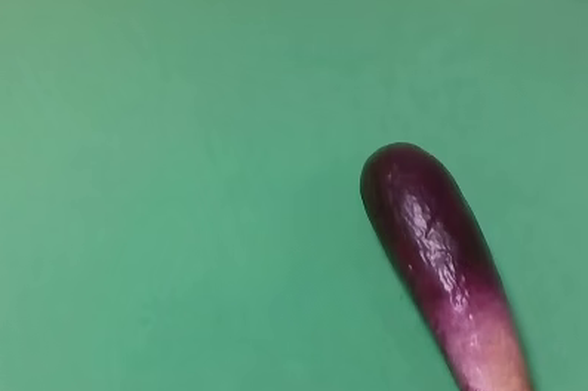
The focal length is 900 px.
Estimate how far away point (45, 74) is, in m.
0.443
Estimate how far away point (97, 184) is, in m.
0.401
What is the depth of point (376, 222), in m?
0.346
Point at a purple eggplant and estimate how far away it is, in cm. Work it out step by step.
Pixel: (421, 216)
Edge pixels: (436, 338), (507, 303)
Apparent size = sqrt((507 - 436)**2 + (338 - 303)**2) = 79 px
Physical size ~ 2.9 cm
Distance = focal length * physical size / apparent size = 900 * 2.9 / 79 = 33.0 cm
